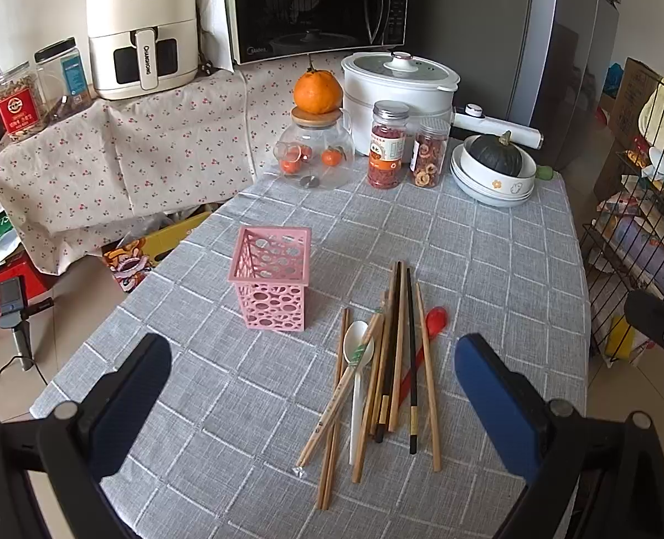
1. Which is more close to camera, the red spoon @ x=433, y=328 or the squash @ x=497, y=155?
The red spoon.
2. Camera-to-white cooker @ x=399, y=87 range?
50.7 cm.
3. What's the depth of the spot at x=523, y=260 in this frame?
48.2 cm.
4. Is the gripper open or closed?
Open
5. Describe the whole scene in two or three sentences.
A table covered with a grey checked cloth holds a pink perforated basket beside a loose pile of chopsticks and spoons. Behind them are jars, a white cooking pot, stacked white bowls with a dark green squash, and an orange fruit on top of a jar. Two dark gripper jaws reach in from the bottom corners, and kitchen appliances stand in the background.
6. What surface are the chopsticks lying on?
A table with a grey checked tablecloth
7. Is the white spoon @ x=359, y=380 less than 76 cm from the camera? Yes or no?
Yes.
